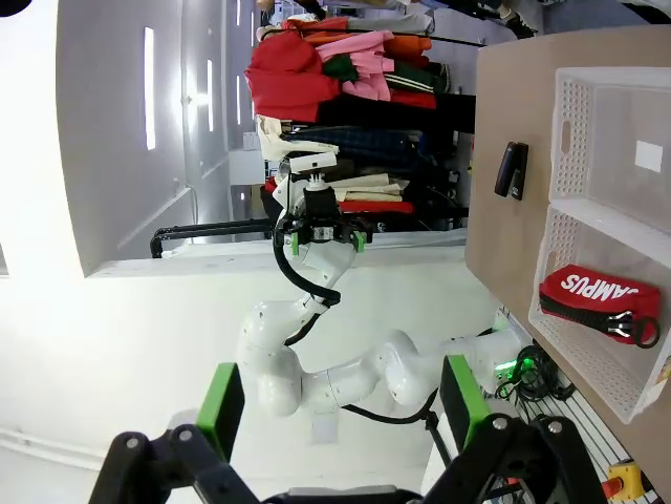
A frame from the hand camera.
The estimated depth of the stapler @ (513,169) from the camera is 27.4 in.
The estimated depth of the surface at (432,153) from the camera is 124.8 in.
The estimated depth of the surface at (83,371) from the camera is 80.4 in.
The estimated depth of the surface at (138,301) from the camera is 74.7 in.
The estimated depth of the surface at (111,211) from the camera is 84.8 in.
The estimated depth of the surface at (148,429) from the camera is 88.3 in.
